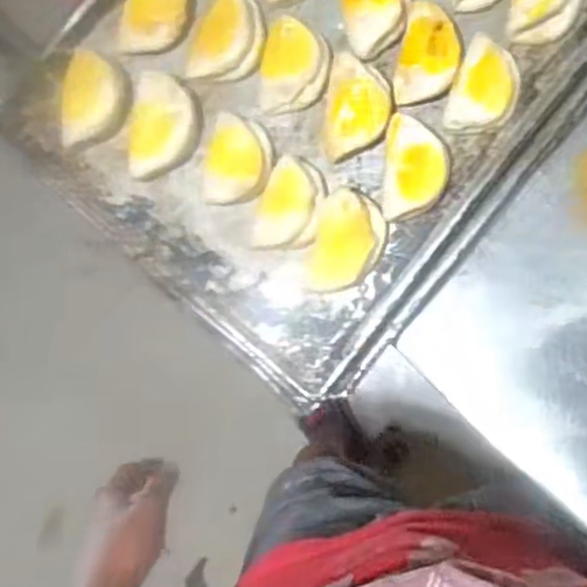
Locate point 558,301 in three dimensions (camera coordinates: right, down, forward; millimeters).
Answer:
(197, 6, 516)

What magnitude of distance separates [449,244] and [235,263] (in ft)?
0.507

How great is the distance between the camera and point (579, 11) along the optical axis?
0.476m

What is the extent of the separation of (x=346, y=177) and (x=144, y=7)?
191 millimetres

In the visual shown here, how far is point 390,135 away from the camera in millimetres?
493

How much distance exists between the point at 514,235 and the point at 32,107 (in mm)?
380

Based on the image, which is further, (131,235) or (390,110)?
(131,235)

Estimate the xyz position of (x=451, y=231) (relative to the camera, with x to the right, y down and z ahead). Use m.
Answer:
(0.112, -0.044, 0.495)

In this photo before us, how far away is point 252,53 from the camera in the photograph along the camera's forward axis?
0.520m

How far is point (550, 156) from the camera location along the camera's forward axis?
51.8cm

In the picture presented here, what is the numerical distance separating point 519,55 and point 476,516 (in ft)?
1.151

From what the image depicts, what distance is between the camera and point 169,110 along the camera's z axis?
1.699 ft

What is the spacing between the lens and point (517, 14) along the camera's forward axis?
0.465 m

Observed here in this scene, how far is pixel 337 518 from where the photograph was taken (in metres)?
0.658

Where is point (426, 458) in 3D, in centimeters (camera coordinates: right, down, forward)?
(11.5, 13.8, 61.5)

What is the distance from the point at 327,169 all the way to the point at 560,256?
0.604ft

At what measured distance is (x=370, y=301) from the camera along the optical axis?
0.503 meters

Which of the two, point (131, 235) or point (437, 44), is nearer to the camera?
point (437, 44)

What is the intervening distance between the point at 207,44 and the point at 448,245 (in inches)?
8.91

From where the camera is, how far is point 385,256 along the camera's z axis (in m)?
0.502
